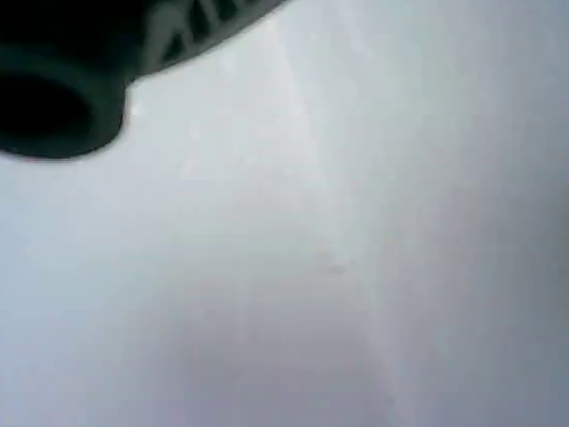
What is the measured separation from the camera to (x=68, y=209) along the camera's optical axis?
0.730ft

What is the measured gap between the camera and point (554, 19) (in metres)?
0.194

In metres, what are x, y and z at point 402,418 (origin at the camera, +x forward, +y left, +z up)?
(0.238, -0.060, -0.104)

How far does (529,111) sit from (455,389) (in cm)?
13.7

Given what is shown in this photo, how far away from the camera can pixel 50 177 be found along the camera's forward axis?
219 millimetres

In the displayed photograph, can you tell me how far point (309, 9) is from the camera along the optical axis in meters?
0.198

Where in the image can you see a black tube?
[39, 106]

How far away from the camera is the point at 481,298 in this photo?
222 mm

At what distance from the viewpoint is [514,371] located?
230 millimetres

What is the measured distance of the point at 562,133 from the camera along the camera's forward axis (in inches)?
8.06

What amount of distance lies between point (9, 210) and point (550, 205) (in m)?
0.255

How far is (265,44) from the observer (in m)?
0.202

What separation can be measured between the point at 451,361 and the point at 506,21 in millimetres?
157

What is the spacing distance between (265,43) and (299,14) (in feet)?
0.061

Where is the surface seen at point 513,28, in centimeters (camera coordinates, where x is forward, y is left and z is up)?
(19.6, -9.7, 7.8)
